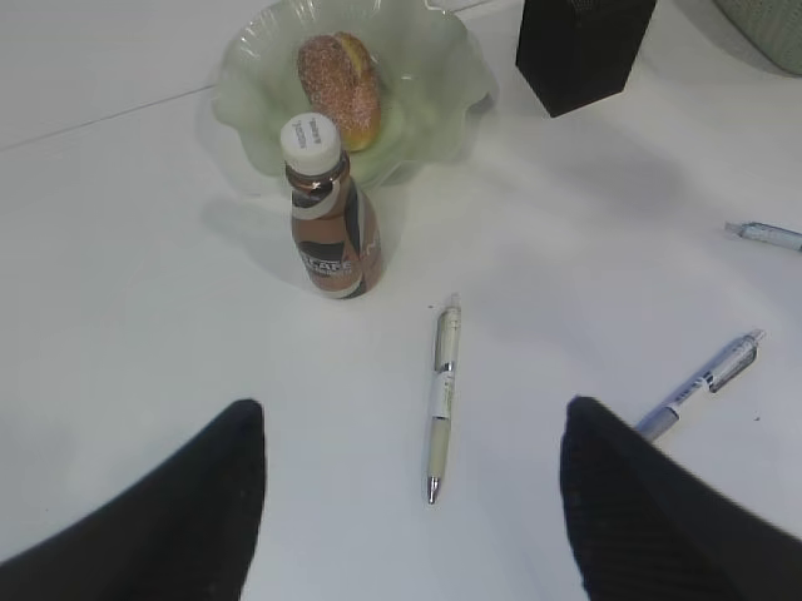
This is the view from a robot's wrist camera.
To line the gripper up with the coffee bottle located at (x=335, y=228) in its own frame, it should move 4.6 centimeters to the left and 3.4 centimeters down.
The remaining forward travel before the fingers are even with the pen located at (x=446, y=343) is 29.4 centimeters.
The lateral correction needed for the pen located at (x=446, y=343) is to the right.
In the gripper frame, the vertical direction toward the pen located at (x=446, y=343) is down.
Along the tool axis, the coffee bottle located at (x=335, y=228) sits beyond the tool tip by 26.8 centimeters.
